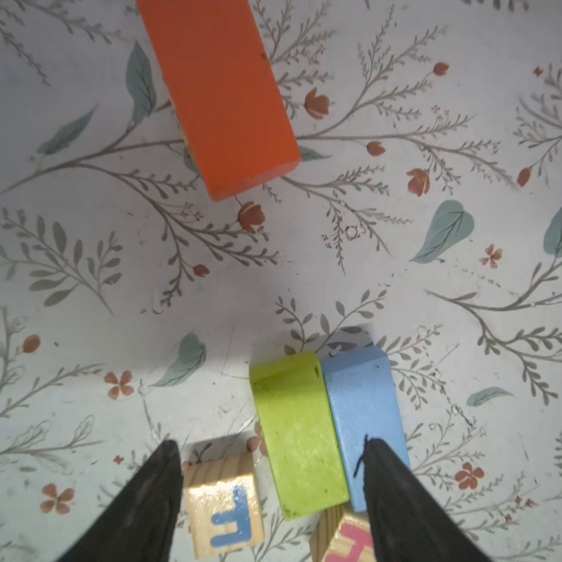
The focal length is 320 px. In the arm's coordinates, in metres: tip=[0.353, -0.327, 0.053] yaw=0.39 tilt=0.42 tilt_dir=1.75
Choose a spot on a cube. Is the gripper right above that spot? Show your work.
Cube: at (359, 383)
Where the gripper would land: (265, 403)
Offset right in the picture ≈ 0.039 m
Offset up in the picture ≈ 0.006 m
Picture right, in the arm's axes = (cos(yaw), sin(yaw)) = (cos(0.39), sin(0.39)) = (0.925, 0.380)
Picture up, in the arm's axes = (-sin(yaw), cos(yaw)) = (-0.380, 0.925)
Move = offset right · picture right + offset up · picture up = 0.039 · (0.925, 0.380) + 0.006 · (-0.380, 0.925) = (0.034, 0.020) m
Goal = tip + move = (0.353, -0.327) + (0.034, 0.020) = (0.387, -0.307) m
Distance to move = √(0.034² + 0.020²) = 0.039 m
Lined up (within 0.02 m)? 0.039 ≥ 0.02, so no
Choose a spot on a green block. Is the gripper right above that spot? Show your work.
Green block: at (288, 381)
Where the gripper would land: (265, 403)
Offset right in the picture ≈ 0.009 m
Offset up in the picture ≈ 0.008 m
Picture right, in the arm's axes = (cos(yaw), sin(yaw)) = (cos(0.39), sin(0.39)) = (0.925, 0.380)
Picture up, in the arm's axes = (-sin(yaw), cos(yaw)) = (-0.380, 0.925)
Move = offset right · picture right + offset up · picture up = 0.009 · (0.925, 0.380) + 0.008 · (-0.380, 0.925) = (0.005, 0.011) m
Goal = tip + move = (0.353, -0.327) + (0.005, 0.011) = (0.358, -0.316) m
Distance to move = √(0.005² + 0.011²) = 0.012 m
Lined up (within 0.02 m)? 0.012 < 0.02, so yes
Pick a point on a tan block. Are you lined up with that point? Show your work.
Tan block: at (219, 483)
Where the gripper would land: (265, 403)
Offset right in the picture ≈ -0.020 m
Offset up in the picture ≈ -0.032 m
Picture right, in the arm's axes = (cos(yaw), sin(yaw)) = (cos(0.39), sin(0.39)) = (0.925, 0.380)
Picture up, in the arm's axes = (-sin(yaw), cos(yaw)) = (-0.380, 0.925)
Move = offset right · picture right + offset up · picture up = -0.020 · (0.925, 0.380) + (-0.032) · (-0.380, 0.925) = (-0.006, -0.037) m
Goal = tip + move = (0.353, -0.327) + (-0.006, -0.037) = (0.347, -0.364) m
Distance to move = √((-0.006)² + (-0.037)²) = 0.037 m
Lined up (within 0.02 m)? 0.037 ≥ 0.02, so no
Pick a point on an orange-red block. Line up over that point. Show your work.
Orange-red block: at (203, 33)
Where the gripper would land: (265, 403)
Offset right in the picture ≈ -0.019 m
Offset up in the picture ≈ 0.114 m
Picture right, in the arm's axes = (cos(yaw), sin(yaw)) = (cos(0.39), sin(0.39)) = (0.925, 0.380)
Picture up, in the arm's axes = (-sin(yaw), cos(yaw)) = (-0.380, 0.925)
Move = offset right · picture right + offset up · picture up = -0.019 · (0.925, 0.380) + 0.114 · (-0.380, 0.925) = (-0.061, 0.098) m
Goal = tip + move = (0.353, -0.327) + (-0.061, 0.098) = (0.292, -0.229) m
Distance to move = √((-0.061)² + 0.098²) = 0.115 m
Already lined up (within 0.02 m)? 0.115 ≥ 0.02, so no
